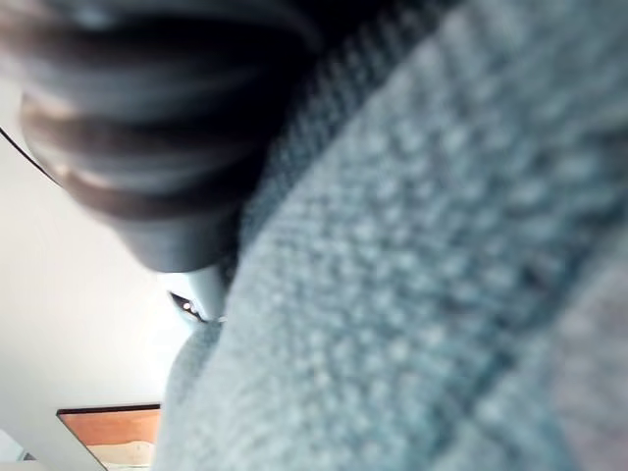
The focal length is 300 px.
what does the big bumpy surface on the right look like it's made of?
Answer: it looks like a knitted or woven fabric.
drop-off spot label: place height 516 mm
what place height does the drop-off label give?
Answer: the label gives a place height of 516 mm.
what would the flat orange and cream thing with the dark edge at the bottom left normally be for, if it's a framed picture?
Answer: decorating a wall
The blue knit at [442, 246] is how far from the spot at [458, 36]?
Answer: Somewhere around 5 cm.
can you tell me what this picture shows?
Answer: it's a blurry, tilted close-up of bluish-grey textured fabric beside a dark ridged object, with a pale wall or ceiling and part of an orange and cream picture-like panel behind.
